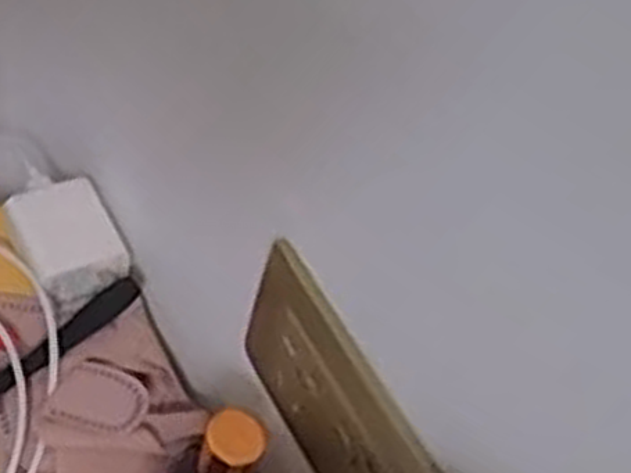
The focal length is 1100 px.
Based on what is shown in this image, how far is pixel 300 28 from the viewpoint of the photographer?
379 millimetres

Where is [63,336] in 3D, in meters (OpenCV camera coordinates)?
(-0.122, 0.048, 0.520)

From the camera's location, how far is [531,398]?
1.258 ft

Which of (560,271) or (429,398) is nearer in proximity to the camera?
(560,271)

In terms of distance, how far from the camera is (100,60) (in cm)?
51.9

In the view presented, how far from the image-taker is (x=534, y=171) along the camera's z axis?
1.001 feet

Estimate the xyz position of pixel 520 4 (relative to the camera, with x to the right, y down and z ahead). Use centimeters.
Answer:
(4.2, -4.9, 25.0)

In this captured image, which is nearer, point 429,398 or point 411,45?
point 411,45

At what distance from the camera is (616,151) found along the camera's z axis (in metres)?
0.271

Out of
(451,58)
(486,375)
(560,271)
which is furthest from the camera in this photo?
(486,375)

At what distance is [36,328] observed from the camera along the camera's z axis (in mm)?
527

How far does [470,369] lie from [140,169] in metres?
0.217

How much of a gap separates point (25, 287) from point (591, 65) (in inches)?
13.95

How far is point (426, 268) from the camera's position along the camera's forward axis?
0.384 metres

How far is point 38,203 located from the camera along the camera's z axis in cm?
55.3

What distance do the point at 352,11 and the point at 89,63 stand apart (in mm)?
222

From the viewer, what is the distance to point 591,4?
226mm

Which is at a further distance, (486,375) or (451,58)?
(486,375)

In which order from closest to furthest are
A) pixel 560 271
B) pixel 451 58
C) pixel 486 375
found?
pixel 451 58, pixel 560 271, pixel 486 375

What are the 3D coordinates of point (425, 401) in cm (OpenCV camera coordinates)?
(4.1, 6.3, 43.0)

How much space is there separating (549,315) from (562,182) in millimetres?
65

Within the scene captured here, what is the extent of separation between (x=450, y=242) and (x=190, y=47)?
153 mm

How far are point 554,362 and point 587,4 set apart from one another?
0.163 meters
